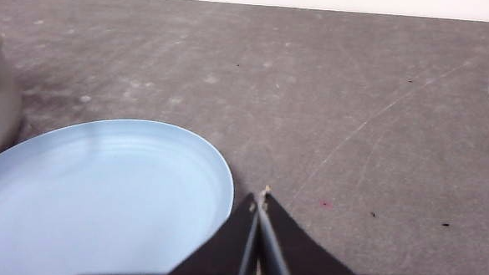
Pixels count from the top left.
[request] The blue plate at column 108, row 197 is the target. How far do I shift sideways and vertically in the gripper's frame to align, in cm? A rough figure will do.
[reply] 12 centimeters left, 8 centimeters down
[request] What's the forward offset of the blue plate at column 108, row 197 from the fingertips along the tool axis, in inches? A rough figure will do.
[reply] About 6 inches
